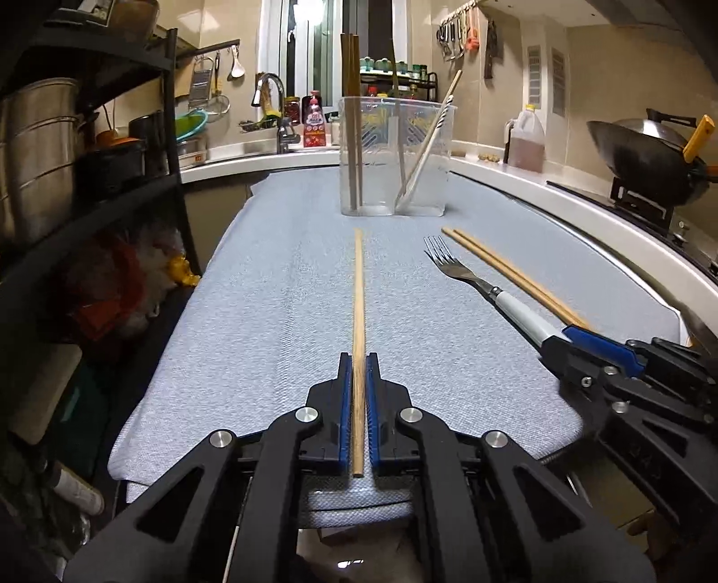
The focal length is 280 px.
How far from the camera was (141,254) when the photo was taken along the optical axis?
2.107 ft

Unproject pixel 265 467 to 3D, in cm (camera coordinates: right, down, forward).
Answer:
(-2.1, 4.0, 5.1)

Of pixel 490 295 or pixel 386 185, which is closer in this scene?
pixel 490 295

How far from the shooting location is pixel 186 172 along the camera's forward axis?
0.666 metres

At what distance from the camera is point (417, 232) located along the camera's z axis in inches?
11.72

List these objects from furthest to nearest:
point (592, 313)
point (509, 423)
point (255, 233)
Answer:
point (255, 233), point (592, 313), point (509, 423)

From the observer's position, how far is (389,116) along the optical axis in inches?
11.17

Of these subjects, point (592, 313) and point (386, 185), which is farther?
point (386, 185)

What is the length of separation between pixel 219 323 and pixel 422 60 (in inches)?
60.67

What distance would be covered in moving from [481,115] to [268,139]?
37.74 inches

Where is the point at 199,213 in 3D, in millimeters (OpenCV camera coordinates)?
(-510, -251, 750)

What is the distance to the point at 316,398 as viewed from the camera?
8.5 centimetres

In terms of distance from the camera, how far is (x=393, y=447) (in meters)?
0.064

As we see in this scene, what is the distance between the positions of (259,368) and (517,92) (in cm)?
123.5

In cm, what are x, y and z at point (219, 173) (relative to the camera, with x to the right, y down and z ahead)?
(-41.9, -35.3, 69.4)

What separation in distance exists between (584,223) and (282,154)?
790 millimetres

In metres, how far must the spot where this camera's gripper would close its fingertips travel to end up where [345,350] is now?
0.014

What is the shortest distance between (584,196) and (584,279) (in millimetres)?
299

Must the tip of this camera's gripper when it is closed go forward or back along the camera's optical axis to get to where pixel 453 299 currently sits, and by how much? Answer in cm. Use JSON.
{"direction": "forward", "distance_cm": 5.5}

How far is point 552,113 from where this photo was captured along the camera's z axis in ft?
2.228

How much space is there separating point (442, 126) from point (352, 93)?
0.122 metres

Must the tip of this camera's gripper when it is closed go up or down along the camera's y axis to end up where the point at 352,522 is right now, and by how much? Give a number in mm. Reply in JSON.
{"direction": "down", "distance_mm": 46}

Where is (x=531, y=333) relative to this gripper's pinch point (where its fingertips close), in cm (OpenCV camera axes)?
(10.5, -0.9, 1.4)

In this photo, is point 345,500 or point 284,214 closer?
point 345,500

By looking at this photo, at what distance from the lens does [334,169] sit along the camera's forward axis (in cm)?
71.1

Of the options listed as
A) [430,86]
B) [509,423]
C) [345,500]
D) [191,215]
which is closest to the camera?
[345,500]

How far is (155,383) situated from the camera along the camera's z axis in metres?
0.110
